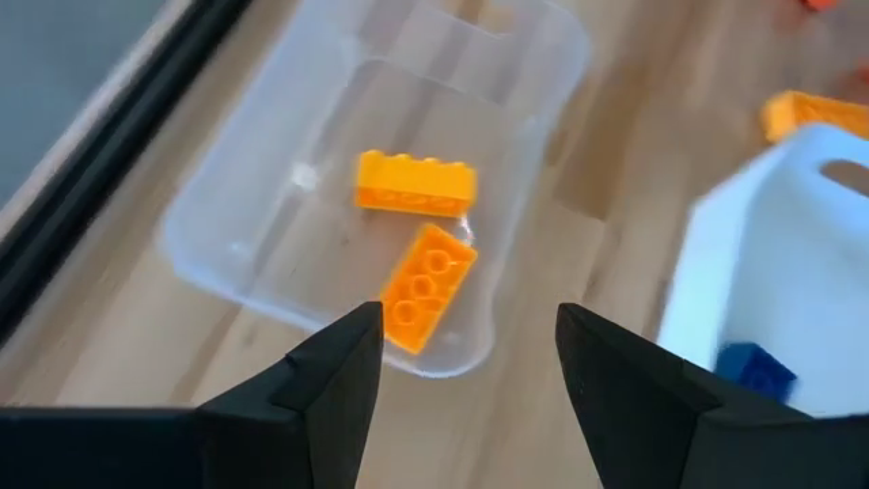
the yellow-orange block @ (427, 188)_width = 1.2 inches.
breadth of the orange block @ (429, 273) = 1.3 inches.
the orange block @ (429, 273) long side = 2.5 inches.
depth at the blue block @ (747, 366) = 9.8 inches.
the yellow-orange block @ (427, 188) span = 2.6 inches.
